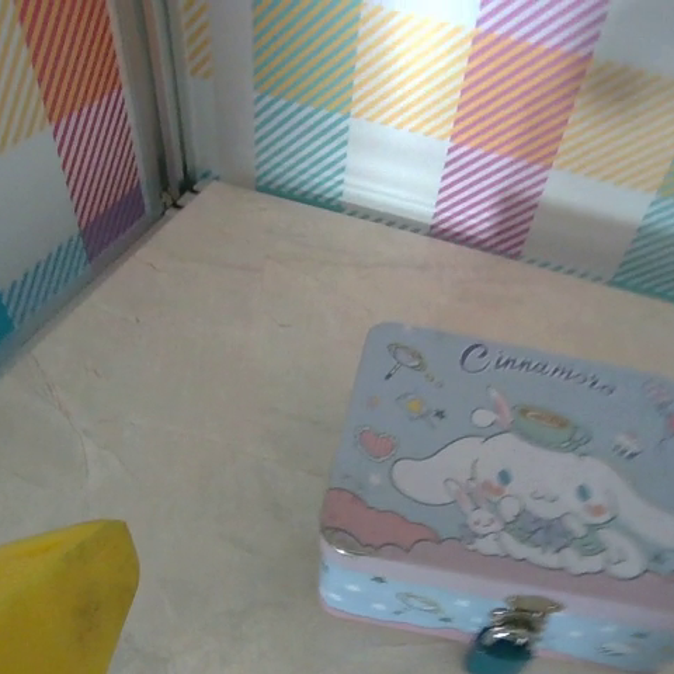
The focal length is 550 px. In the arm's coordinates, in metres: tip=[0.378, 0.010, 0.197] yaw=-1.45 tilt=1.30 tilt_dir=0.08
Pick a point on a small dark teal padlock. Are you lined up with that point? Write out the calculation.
Small dark teal padlock: pixel (503, 648)
Spot straight below the gripper: below the image
Error right in the image ≈ 0.067 m
Error up in the image ≈ 0.040 m
Image right, in the arm's axes = (cos(yaw), sin(yaw)) = (cos(-1.45), sin(-1.45)) = (0.121, -0.993)
Image up, in the arm's axes = (-sin(yaw), cos(yaw)) = (0.993, 0.121)
Move = error right × image right + error up × image up = 0.067 × (0.121, -0.993) + 0.040 × (0.993, 0.121) = (0.048, -0.062) m
Goal = tip + move = (0.378, 0.010) + (0.048, -0.062) = (0.426, -0.052) m
Distance to move = √(0.048² + (-0.062)²) = 0.078 m
Lined up (within 0.02 m)? 0.078 ≥ 0.02, so no
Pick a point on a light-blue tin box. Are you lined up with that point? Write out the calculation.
Light-blue tin box: pixel (527, 450)
Spot straight below the gripper: below the image
Error right in the image ≈ 0.072 m
Error up in the image ≈ 0.106 m
Image right, in the arm's axes = (cos(yaw), sin(yaw)) = (cos(-1.45), sin(-1.45)) = (0.121, -0.993)
Image up, in the arm's axes = (-sin(yaw), cos(yaw)) = (0.993, 0.121)
Move = error right × image right + error up × image up = 0.072 × (0.121, -0.993) + 0.106 × (0.993, 0.121) = (0.114, -0.059) m
Goal = tip + move = (0.378, 0.010) + (0.114, -0.059) = (0.492, -0.049) m
Distance to move = √(0.114² + (-0.059)²) = 0.128 m
Lined up (within 0.02 m)? 0.128 ≥ 0.02, so no
